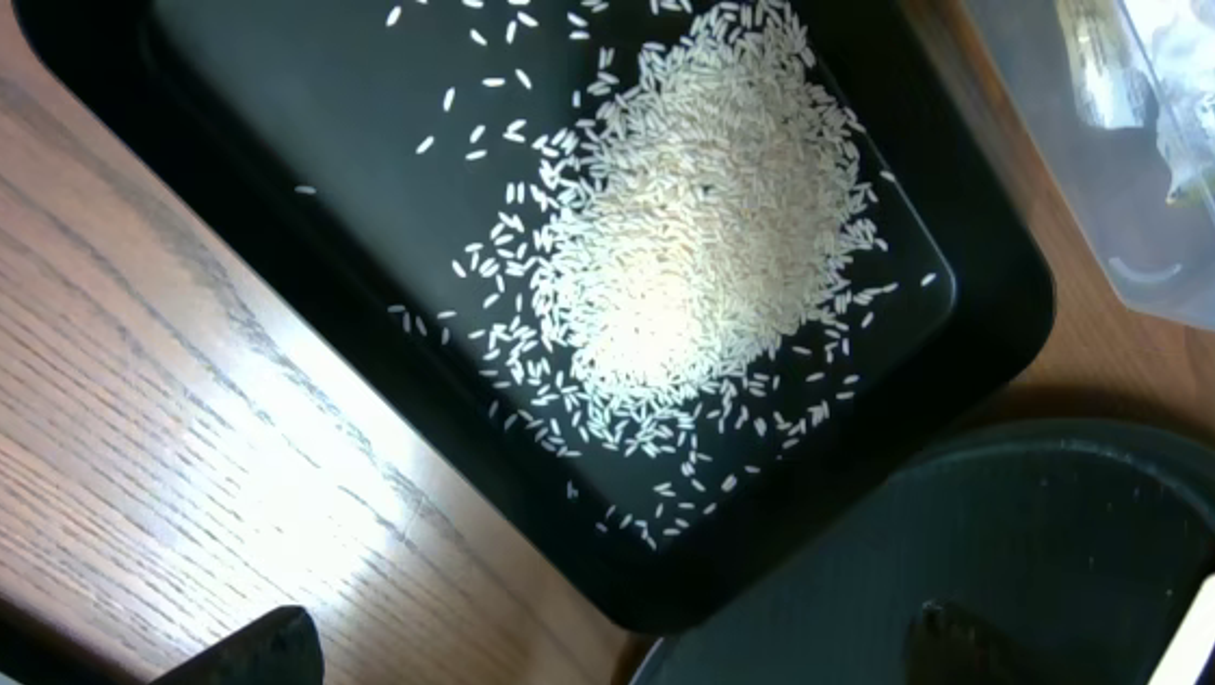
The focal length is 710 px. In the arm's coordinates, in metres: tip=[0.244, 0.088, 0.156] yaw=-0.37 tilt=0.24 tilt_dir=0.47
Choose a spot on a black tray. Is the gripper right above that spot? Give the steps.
Black tray: pixel (260, 94)
Where the gripper would land: (542, 358)
Error right in the picture ≈ -0.085 m
Error up in the picture ≈ 0.087 m
Picture right, in the arm's axes = (cos(yaw), sin(yaw)) = (cos(-0.37), sin(-0.37)) = (0.932, -0.362)
Picture up, in the arm's axes = (-sin(yaw), cos(yaw)) = (0.362, 0.932)
Move = error right × picture right + error up × picture up = -0.085 × (0.932, -0.362) + 0.087 × (0.362, 0.932) = (-0.048, 0.112) m
Goal = tip + move = (0.244, 0.088) + (-0.048, 0.112) = (0.196, 0.200) m
Length of the move = √((-0.048)² + 0.112²) = 0.122 m
Lined up (within 0.02 m)? 0.122 ≥ 0.02, so no
